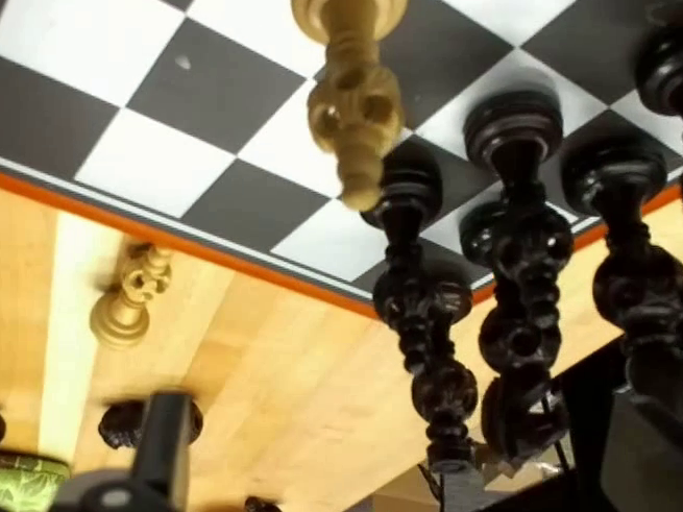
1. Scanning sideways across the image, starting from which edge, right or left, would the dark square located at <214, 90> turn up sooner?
Left.
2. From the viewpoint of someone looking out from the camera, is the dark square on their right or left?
Left.
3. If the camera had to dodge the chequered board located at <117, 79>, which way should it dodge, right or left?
Right.
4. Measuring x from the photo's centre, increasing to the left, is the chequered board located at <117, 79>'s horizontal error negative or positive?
Positive.
